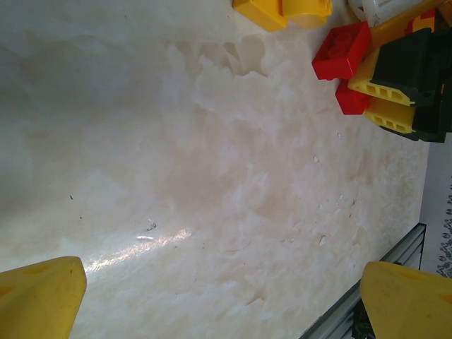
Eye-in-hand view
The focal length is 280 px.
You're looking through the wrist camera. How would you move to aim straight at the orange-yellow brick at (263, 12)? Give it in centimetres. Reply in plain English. 2.4 centimetres to the right and 8.6 centimetres up.
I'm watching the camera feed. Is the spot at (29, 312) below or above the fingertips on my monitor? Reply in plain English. The spot at (29, 312) appears below the fingertips in the photo.
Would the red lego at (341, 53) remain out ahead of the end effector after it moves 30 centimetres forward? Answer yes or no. No.
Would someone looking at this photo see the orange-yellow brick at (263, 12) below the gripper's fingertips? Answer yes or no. No.
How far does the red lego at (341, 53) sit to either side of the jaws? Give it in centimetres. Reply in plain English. Around 9.7 centimetres to the right.
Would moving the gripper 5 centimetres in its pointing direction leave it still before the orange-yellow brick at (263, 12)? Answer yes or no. Yes.
